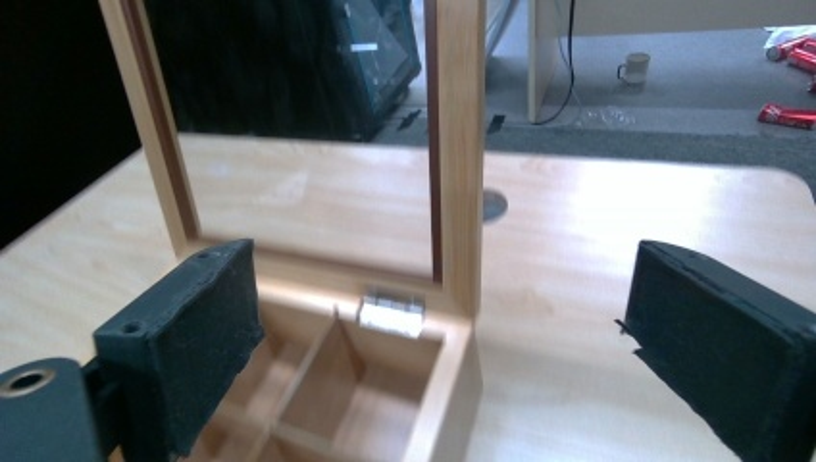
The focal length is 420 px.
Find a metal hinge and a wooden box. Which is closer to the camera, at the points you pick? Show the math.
Metal hinge: pixel (391, 312), depth ≈ 23.6 cm
Wooden box: pixel (353, 391), depth ≈ 28.0 cm
Depths: 23.6 < 28.0
Answer: metal hinge
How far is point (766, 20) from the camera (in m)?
1.208
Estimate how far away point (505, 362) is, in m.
0.278
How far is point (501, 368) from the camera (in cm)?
27.6
